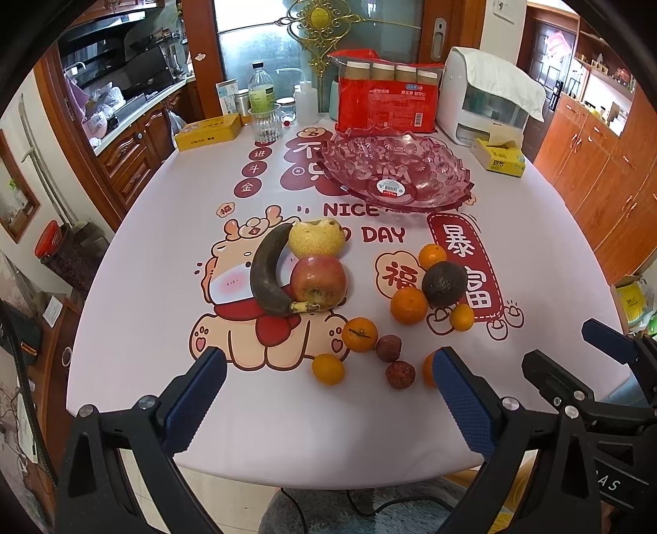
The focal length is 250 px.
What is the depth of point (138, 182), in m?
1.169
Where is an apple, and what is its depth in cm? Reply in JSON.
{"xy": [318, 281], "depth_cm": 27.1}
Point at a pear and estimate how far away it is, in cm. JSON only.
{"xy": [315, 237], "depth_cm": 30.5}
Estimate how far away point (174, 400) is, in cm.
6.8
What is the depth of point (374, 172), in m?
0.472
